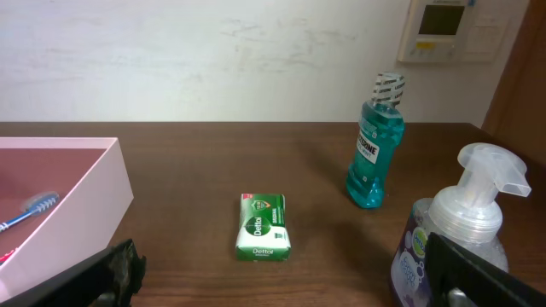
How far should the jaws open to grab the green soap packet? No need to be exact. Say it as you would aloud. five centimetres
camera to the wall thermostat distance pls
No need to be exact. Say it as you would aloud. fifty-five centimetres
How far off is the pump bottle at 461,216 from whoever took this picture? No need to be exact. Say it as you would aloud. nineteen centimetres
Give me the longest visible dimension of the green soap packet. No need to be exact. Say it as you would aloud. eight centimetres
